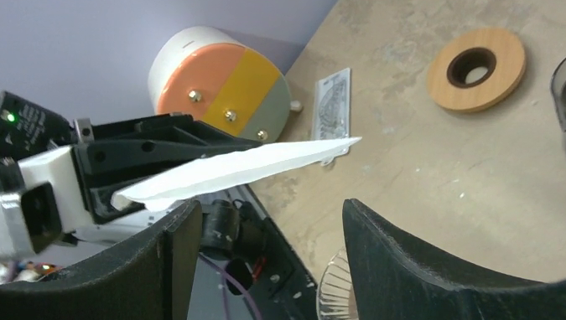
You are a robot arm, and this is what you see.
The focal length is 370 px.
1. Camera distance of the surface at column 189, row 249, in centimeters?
Roughly 12.5 cm from the viewpoint.
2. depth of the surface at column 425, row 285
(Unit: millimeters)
Looks like 68 mm.
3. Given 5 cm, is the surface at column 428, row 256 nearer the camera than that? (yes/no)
No
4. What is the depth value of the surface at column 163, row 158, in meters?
The surface at column 163, row 158 sits about 0.263 m away.
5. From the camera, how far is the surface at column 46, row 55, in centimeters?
Somewhere near 62.4 cm.
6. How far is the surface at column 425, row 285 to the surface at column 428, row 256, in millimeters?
I get 19 mm.
